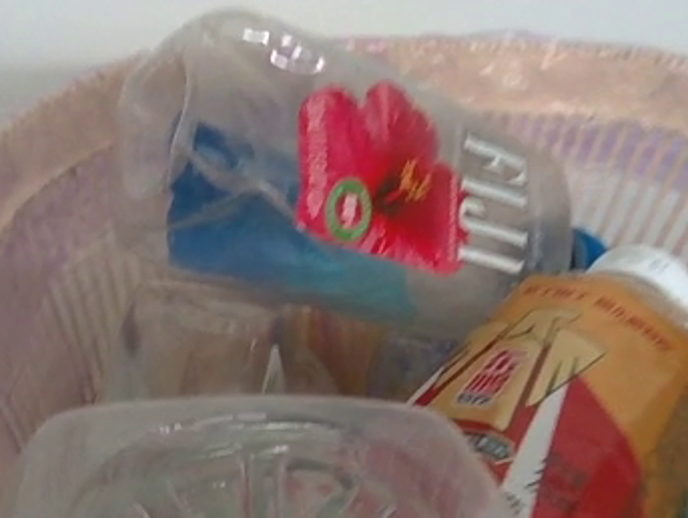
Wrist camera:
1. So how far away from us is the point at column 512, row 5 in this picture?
41.0 cm.
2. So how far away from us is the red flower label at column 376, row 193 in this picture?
18.3 cm.
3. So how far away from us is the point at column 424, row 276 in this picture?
19.1 cm.
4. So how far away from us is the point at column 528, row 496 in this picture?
14.5 cm.
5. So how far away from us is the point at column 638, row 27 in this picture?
42.9 cm.
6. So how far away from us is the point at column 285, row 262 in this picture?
18.2 cm.
